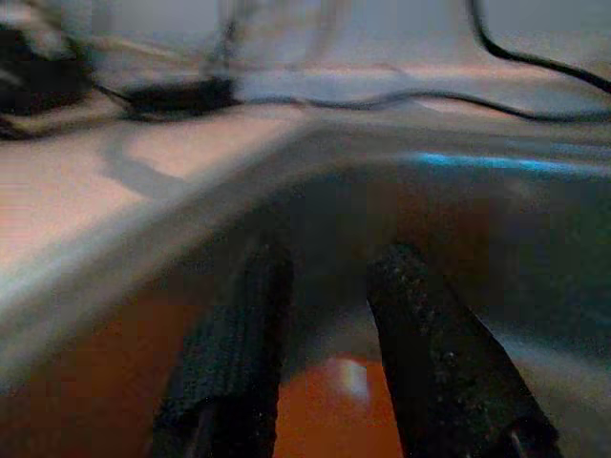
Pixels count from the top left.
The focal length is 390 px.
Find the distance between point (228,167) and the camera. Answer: 29.8cm
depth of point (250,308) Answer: 6.9cm
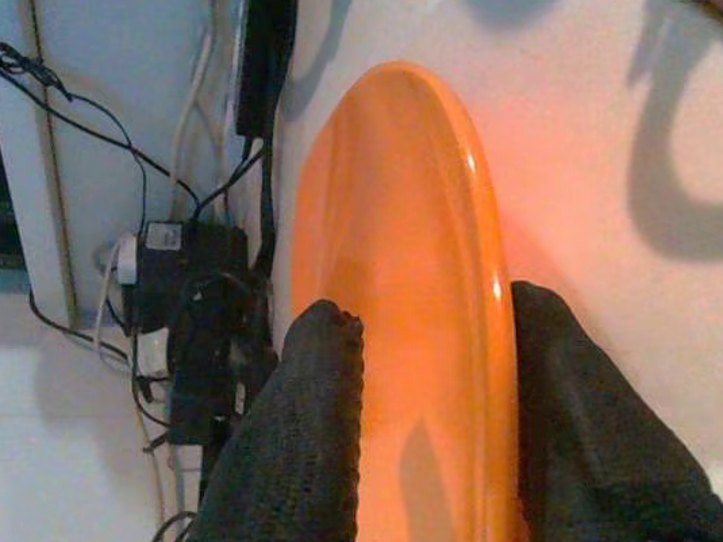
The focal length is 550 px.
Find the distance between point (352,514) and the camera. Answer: 6.3cm
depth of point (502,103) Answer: 13.3cm
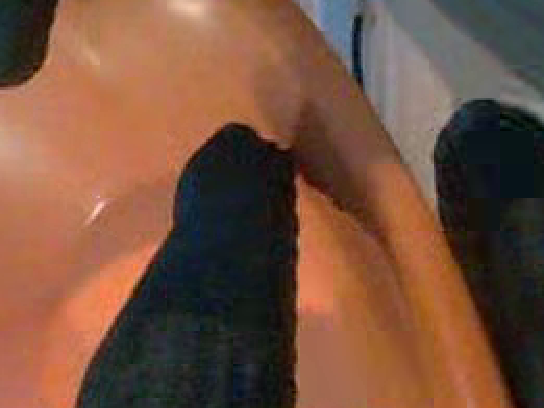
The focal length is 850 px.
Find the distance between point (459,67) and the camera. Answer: 34.2cm
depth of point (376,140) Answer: 8.6cm
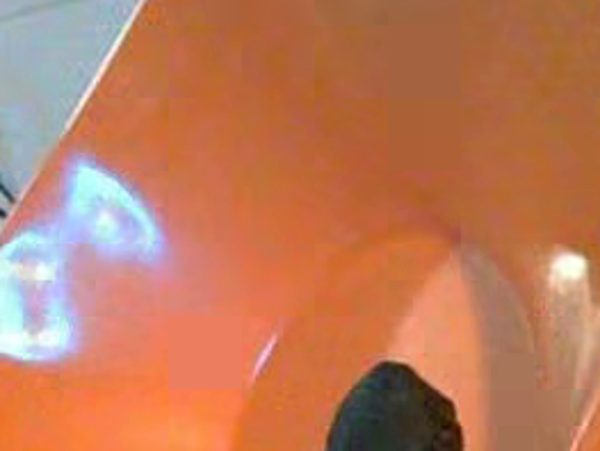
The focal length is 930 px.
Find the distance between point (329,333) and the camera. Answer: 21.1cm
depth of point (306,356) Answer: 21.6cm
